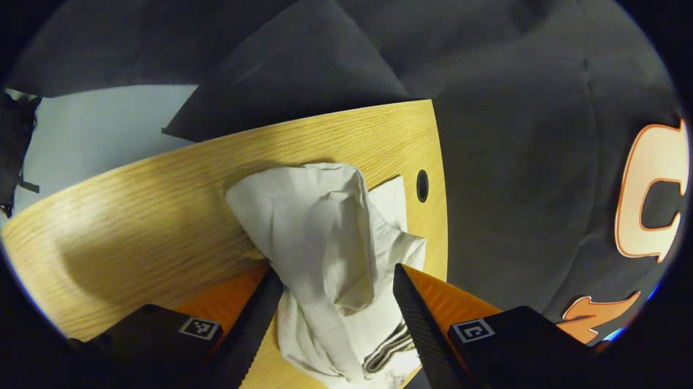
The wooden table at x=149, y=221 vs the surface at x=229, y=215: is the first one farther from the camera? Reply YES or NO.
NO.

